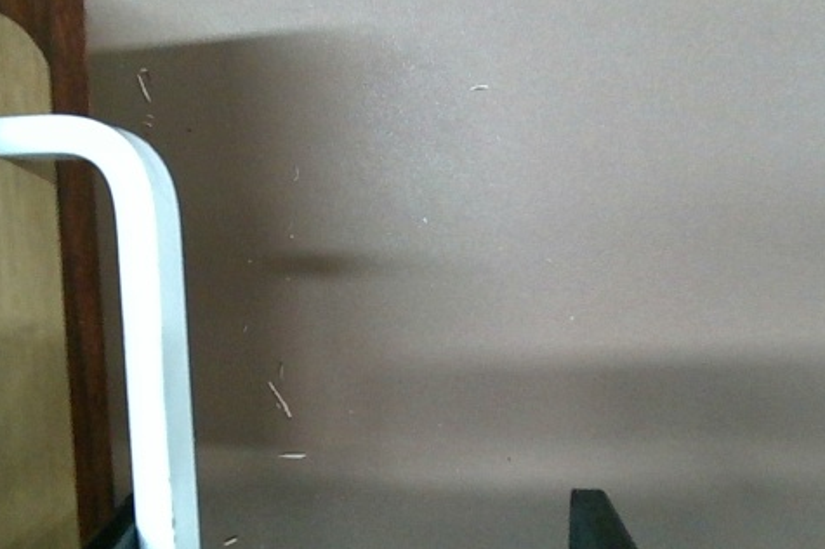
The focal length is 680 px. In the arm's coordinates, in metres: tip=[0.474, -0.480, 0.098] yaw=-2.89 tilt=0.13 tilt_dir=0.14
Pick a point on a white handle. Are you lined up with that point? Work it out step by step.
White handle: at (145, 204)
Going straight down, the gripper lands at: (425, 386)
Error right in the image: about -0.035 m
Error up in the image: about 0.074 m
Image right, in the arm's axes = (cos(yaw), sin(yaw)) = (cos(-2.89), sin(-2.89)) = (-0.969, -0.249)
Image up, in the arm's axes = (-sin(yaw), cos(yaw)) = (0.249, -0.969)
Move = error right * image right + error up * image up = -0.035 * (-0.969, -0.249) + 0.074 * (0.249, -0.969) = (0.052, -0.063) m
New position = tip + move = (0.474, -0.480) + (0.052, -0.063) = (0.526, -0.543) m
Length of the move = sqrt(0.052^2 + (-0.063)^2) = 0.082 m
Lined up (within 0.02 m)? 0.082 >= 0.02, so no
